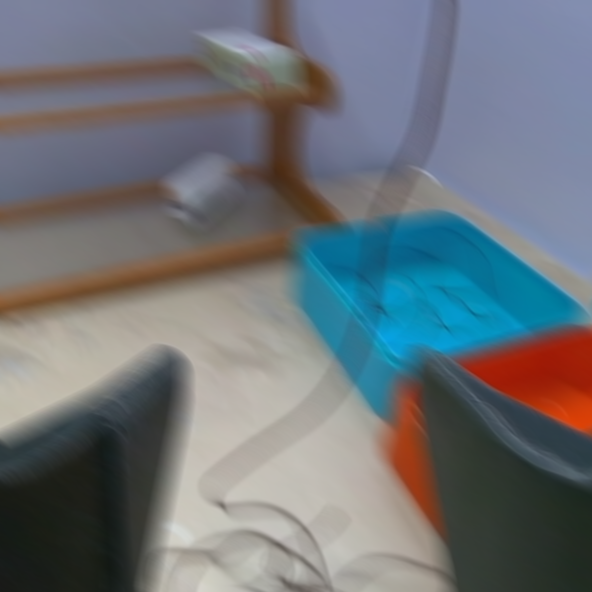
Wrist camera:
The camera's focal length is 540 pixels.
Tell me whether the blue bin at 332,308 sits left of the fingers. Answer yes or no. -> no
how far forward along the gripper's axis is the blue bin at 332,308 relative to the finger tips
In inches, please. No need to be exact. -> 7 in
